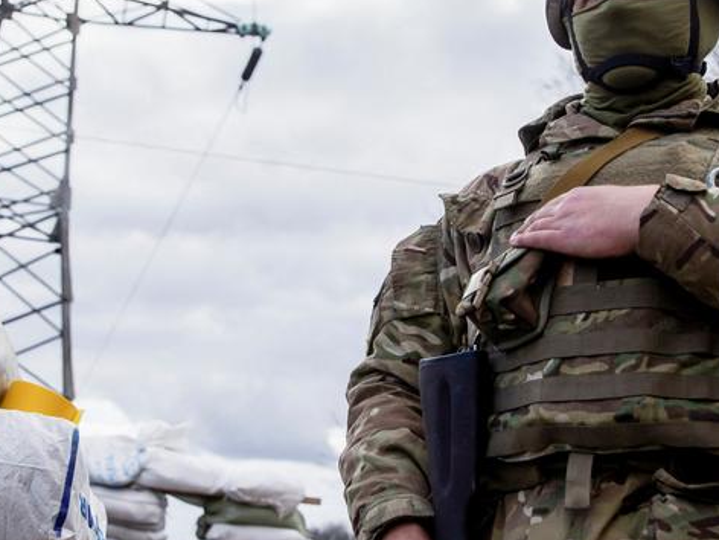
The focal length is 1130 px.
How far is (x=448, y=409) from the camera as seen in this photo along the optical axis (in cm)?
149

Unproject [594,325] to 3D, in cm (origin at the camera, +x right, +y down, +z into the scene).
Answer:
(29, 7, 140)

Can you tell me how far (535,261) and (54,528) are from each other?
127 cm

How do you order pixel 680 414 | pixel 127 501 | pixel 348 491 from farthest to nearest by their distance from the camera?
pixel 127 501, pixel 348 491, pixel 680 414

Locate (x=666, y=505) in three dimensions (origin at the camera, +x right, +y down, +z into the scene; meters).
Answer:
(0.34, 0.26, 1.29)

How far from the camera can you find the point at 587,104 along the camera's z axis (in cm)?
173

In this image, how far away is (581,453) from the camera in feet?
4.44

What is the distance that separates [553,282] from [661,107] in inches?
14.5

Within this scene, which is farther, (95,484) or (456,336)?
(95,484)

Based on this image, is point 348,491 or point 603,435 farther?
point 348,491

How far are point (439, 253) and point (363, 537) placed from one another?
47 cm

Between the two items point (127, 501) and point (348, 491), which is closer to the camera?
point (348, 491)

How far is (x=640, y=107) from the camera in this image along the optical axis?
5.45ft

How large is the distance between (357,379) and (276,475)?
12.7 ft

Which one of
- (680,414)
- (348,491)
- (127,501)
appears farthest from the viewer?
(127,501)

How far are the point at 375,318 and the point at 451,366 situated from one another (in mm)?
274

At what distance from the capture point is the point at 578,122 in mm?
1687

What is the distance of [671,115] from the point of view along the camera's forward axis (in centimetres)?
160

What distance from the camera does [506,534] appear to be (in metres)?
1.42

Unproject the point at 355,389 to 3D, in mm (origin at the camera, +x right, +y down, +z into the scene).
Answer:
(-7, 178, 1701)

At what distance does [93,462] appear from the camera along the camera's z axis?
16.5ft

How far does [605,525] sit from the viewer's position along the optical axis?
4.32 ft

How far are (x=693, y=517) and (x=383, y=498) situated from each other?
1.35ft
